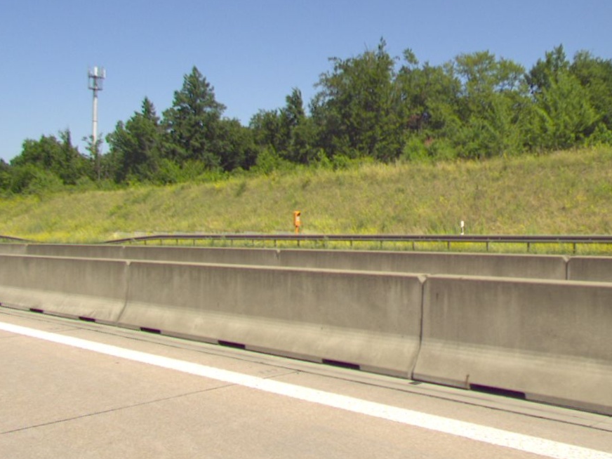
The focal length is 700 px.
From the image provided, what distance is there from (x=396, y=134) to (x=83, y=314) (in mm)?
68603

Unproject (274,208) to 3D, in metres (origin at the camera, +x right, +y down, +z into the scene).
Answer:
(-2.16, -1.46, 51.03)

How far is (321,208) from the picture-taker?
4688 centimetres

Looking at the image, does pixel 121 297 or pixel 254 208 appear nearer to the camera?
pixel 121 297

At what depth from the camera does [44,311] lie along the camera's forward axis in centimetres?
1324

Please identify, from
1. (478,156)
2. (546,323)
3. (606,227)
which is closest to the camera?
(546,323)

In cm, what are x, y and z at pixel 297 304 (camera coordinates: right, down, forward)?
(-8, 86, 837)

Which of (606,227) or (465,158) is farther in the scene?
(465,158)

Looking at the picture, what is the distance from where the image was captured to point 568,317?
5.76 meters

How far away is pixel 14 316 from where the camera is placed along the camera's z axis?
1349 cm

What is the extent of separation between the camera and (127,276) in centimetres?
1142

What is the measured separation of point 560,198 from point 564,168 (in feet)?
10.9

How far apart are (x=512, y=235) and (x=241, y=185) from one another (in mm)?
30942

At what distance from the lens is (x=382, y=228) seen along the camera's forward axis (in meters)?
39.1

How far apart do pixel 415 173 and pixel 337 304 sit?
37.5 metres

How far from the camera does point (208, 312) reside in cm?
967

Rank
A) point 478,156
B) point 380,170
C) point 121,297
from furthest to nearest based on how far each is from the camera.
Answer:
1. point 380,170
2. point 478,156
3. point 121,297

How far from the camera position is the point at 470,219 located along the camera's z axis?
35526 mm

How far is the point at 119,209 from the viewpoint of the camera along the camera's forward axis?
69.7 metres

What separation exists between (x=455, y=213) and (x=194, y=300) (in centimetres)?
2872

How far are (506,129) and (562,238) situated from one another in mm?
18232

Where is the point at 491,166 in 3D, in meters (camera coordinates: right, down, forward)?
(11.04, -3.63, 40.57)

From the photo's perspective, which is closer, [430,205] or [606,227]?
[606,227]
